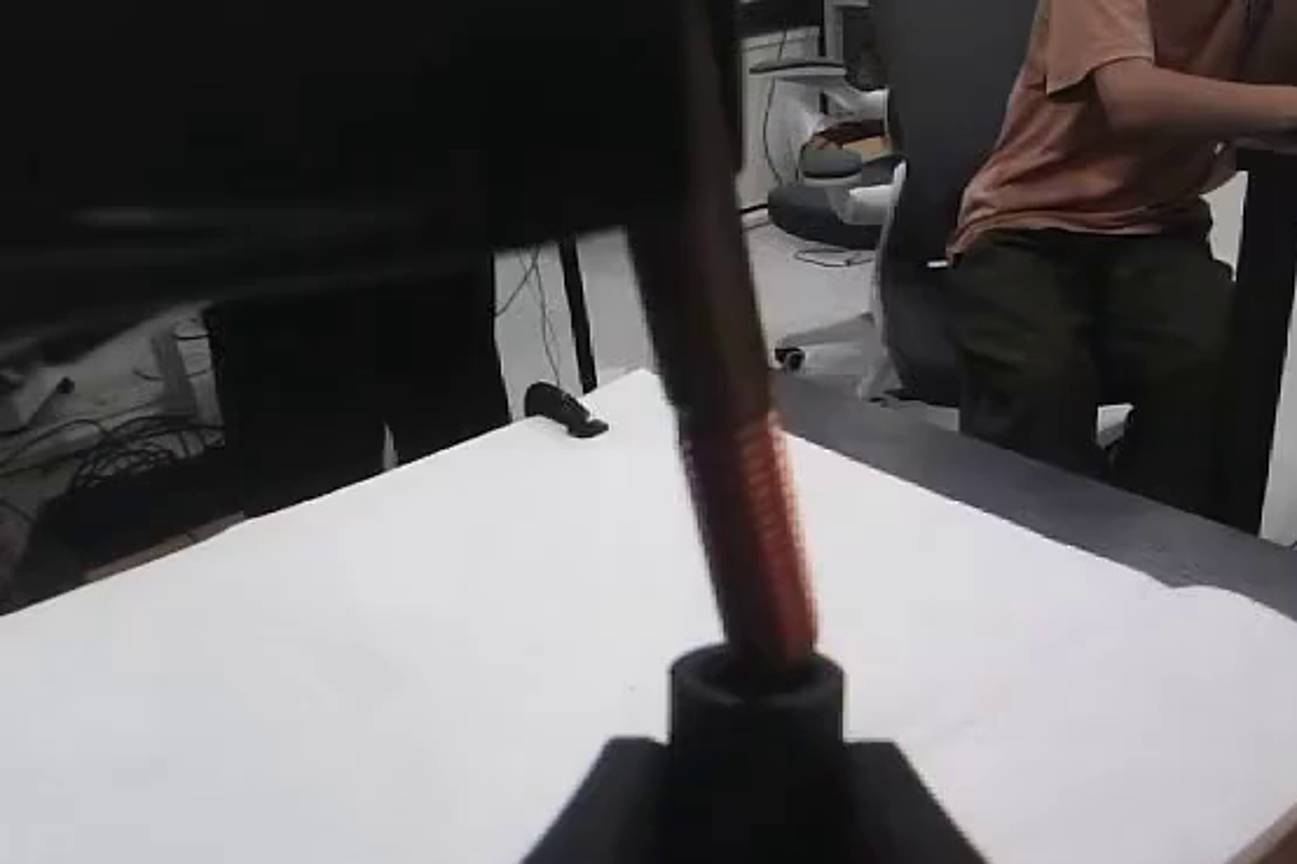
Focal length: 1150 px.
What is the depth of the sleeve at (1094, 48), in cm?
146.9
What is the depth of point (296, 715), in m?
0.501
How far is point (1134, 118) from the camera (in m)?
1.375
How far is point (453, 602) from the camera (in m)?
0.570
